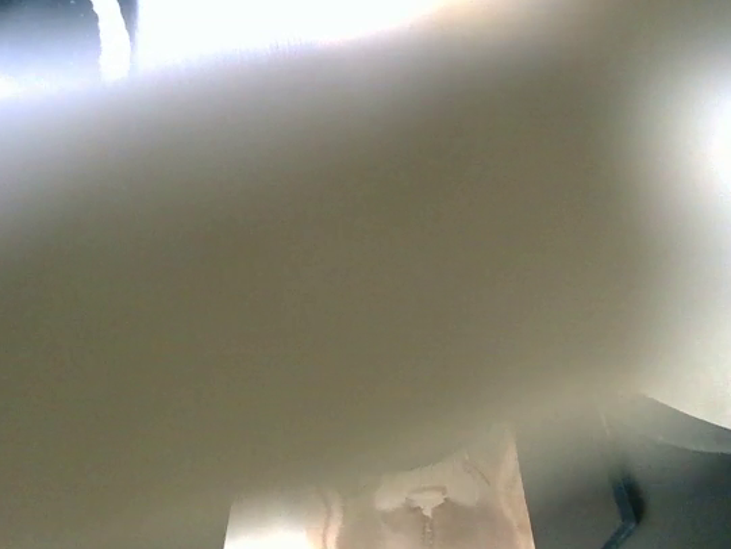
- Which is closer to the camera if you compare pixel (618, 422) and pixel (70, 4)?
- pixel (618, 422)
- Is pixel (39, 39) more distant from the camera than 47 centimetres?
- no
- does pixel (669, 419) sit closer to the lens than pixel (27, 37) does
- yes
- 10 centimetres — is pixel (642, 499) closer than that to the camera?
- yes
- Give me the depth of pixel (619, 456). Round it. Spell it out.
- eight centimetres
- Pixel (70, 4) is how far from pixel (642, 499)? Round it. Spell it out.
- thirty-one centimetres
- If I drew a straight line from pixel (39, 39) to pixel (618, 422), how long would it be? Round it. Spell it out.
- twenty-nine centimetres
